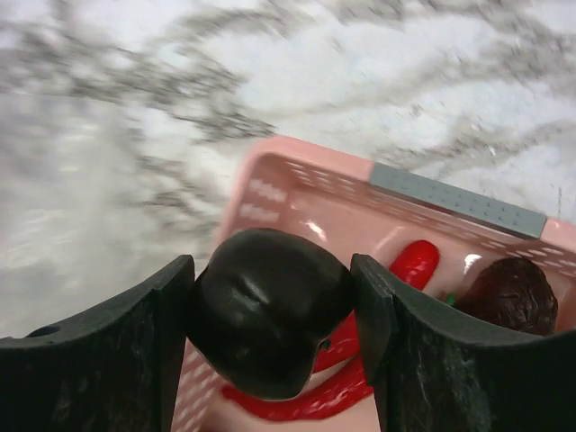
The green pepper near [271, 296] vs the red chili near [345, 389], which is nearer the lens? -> green pepper
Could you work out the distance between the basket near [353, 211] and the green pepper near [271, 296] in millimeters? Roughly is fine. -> 151
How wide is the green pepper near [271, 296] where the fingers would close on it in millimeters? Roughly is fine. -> 49
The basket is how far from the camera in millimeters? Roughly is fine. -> 251
